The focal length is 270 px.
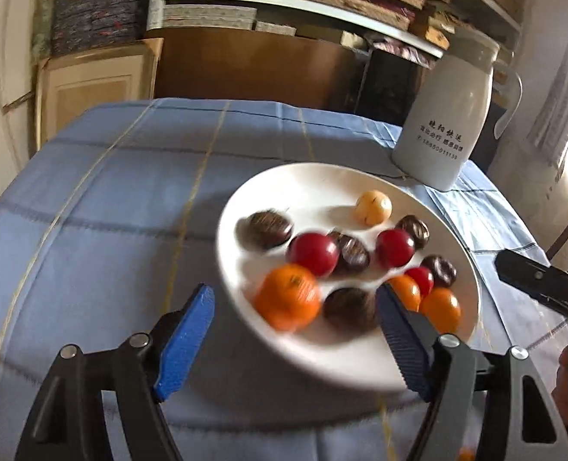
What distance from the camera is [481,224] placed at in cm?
36.9

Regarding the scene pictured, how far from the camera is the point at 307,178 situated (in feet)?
0.991

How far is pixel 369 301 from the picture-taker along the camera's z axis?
0.182 metres

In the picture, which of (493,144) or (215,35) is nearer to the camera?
(215,35)

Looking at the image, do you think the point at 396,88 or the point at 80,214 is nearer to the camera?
the point at 80,214

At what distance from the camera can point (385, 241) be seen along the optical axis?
23.3 centimetres

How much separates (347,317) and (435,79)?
404 mm

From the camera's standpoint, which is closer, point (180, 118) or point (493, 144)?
point (180, 118)

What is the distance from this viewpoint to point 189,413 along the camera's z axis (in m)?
0.134

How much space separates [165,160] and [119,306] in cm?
21.8

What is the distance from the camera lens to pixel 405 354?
78 mm

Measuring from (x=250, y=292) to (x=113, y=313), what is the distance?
0.113 metres

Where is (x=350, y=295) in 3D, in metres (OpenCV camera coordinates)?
(0.048, 0.047, 0.183)

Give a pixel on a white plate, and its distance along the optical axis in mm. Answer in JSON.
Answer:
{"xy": [298, 190], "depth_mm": 294}

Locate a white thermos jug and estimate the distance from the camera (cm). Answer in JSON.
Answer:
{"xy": [449, 126], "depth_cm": 34.4}

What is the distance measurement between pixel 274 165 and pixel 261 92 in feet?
2.672

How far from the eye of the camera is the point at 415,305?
186 mm

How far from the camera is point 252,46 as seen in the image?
2.889 ft

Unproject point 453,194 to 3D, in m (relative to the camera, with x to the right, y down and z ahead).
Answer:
(0.319, -0.065, 0.424)

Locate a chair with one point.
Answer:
[563, 236]
